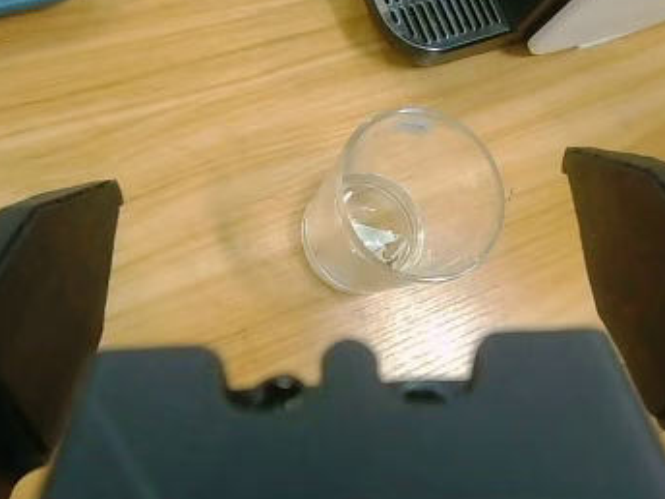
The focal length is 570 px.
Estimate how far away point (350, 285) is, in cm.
27.8
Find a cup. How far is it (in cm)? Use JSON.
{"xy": [406, 211], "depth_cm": 31.0}
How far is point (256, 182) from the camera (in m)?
0.293
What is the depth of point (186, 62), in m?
0.298
